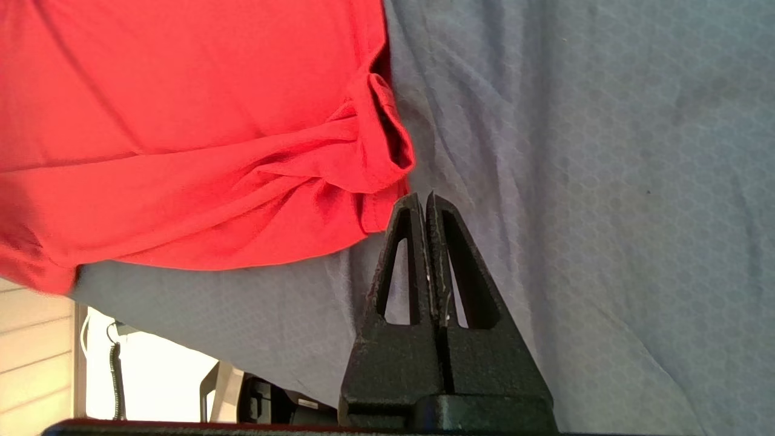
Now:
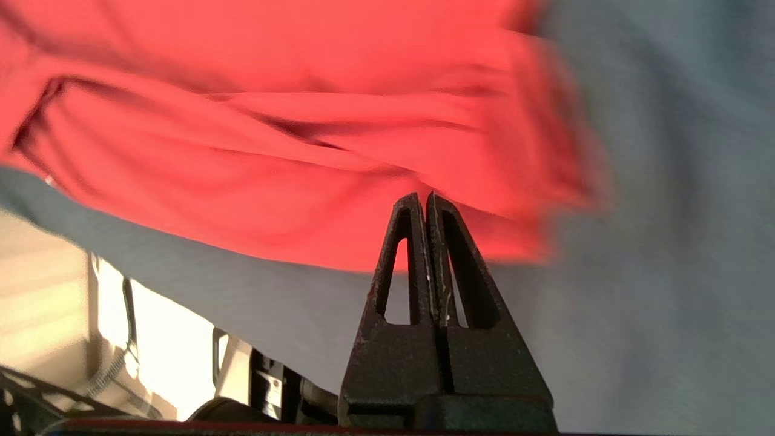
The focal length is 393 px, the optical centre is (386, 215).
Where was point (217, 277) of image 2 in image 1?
[188, 297]
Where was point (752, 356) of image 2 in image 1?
[567, 279]
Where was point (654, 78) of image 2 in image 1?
[464, 94]
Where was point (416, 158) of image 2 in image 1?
[316, 165]
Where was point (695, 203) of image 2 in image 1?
[496, 170]
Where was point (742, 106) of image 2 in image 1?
[504, 104]
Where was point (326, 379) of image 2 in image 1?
[285, 374]
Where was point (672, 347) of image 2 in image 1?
[502, 274]
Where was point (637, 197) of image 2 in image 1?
[469, 174]
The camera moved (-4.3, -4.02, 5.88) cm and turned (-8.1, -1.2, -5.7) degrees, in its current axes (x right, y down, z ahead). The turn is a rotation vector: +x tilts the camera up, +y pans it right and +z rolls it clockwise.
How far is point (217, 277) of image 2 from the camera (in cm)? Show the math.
In image 1: (188, 297)
Lens distortion: small
Corrected for the turn = (188, 297) rotated by (8.1, 1.2, 5.7) degrees = (197, 221)
Disparity in y = 221 - 277 = -56 px
Pixels from centre = 221 - 215 = 6 px
Depth = (focal length · move down - pixels from centre · move ahead) / disparity = (393 · (-4.02) - 6 · 5.88) / (-56) = (-1579.86 - 35.28) / (-56) = -1615.14 / (-56) = 28.8 cm
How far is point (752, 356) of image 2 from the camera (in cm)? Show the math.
In image 1: (567, 279)
Lens distortion: small
Corrected for the turn = (567, 279) rotated by (8.1, 1.2, 5.7) degrees = (570, 241)
Disparity in x = 570 - 752 = -182 px
Pixels from centre = 570 - 386 = 184 px
Depth = (focal length · move right - pixels from centre · move ahead) / disparity = (393 · (-4.3) - 184 · 5.88) / (-182) = (-1689.9 - 1081.92) / (-182) = -2771.82 / (-182) = 15.2 cm
